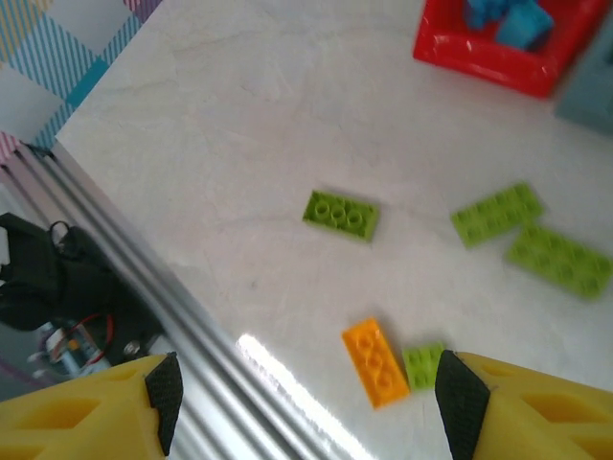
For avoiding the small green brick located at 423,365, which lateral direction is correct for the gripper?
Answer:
left
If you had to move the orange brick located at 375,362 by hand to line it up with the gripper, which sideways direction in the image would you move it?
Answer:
left
